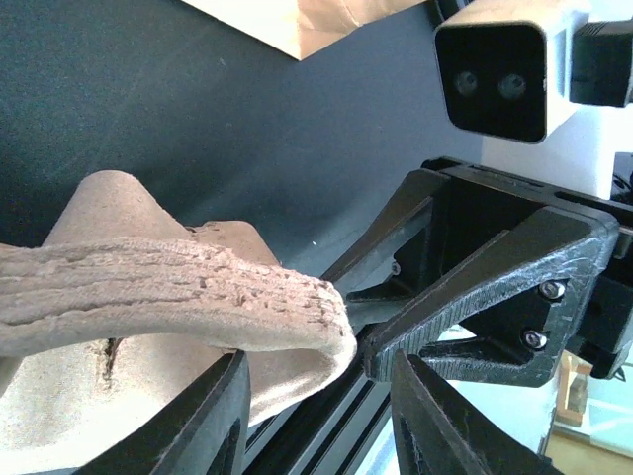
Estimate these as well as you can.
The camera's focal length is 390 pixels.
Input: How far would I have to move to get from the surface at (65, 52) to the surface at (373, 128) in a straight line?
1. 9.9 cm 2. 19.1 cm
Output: 2
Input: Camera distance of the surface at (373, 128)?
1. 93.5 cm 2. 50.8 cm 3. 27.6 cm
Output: 3
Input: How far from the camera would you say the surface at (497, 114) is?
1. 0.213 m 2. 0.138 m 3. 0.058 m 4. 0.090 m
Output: 2
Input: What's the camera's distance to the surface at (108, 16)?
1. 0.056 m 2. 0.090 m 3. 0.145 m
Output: 3
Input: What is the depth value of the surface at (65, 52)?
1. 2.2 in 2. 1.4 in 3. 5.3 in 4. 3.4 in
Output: 3
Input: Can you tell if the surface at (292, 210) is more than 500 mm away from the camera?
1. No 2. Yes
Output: 1
